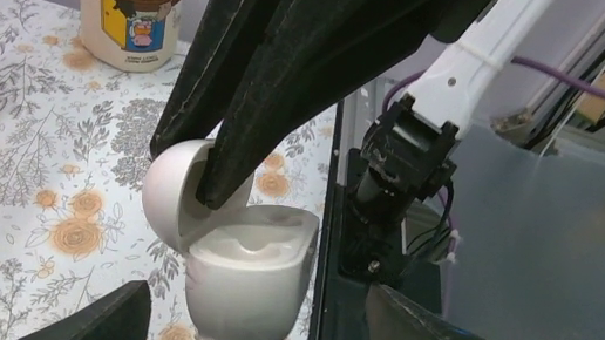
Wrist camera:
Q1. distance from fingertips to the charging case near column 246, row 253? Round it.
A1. roughly 6 cm

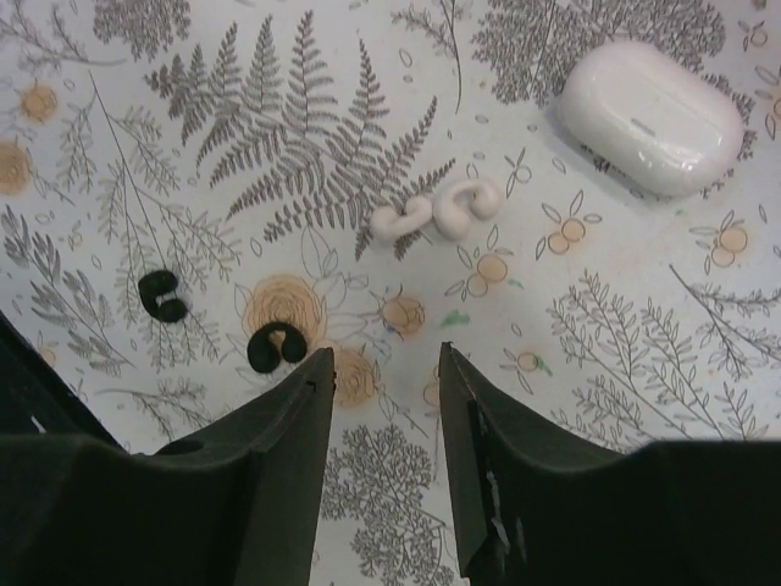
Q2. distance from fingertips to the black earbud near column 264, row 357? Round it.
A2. roughly 9 cm

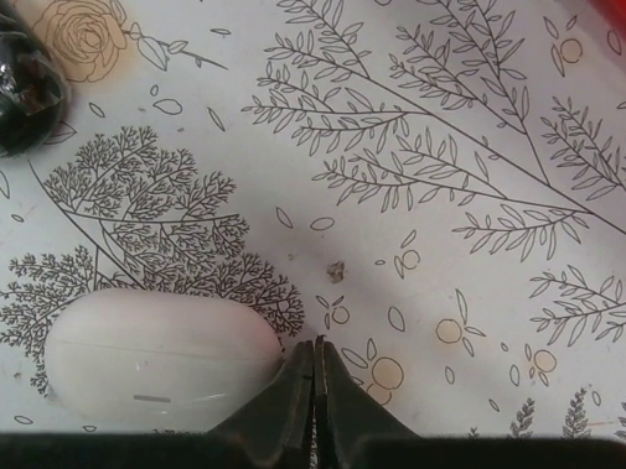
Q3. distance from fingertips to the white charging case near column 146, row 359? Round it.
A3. roughly 5 cm

